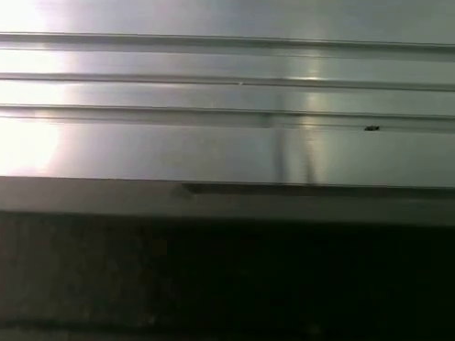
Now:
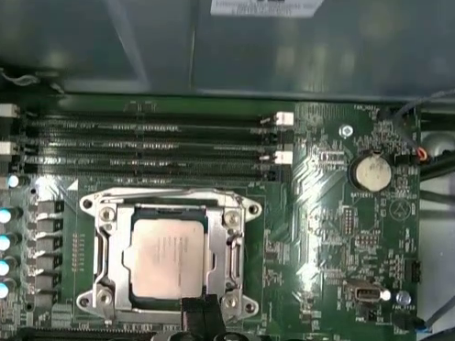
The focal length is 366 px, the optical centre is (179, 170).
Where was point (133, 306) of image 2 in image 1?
out of view
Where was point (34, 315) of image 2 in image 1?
out of view
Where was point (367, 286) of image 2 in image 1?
out of view
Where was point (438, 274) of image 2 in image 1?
out of view
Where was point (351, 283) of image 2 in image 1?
out of view
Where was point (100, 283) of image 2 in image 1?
out of view
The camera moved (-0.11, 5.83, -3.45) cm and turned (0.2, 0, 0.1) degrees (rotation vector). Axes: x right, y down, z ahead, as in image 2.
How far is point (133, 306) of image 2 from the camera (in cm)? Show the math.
Same point in image 1: out of view, so can't triangulate
Depth ≈ 20.2 cm
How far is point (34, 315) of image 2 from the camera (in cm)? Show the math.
Same point in image 1: out of view, so can't triangulate
Depth ≈ 20.6 cm
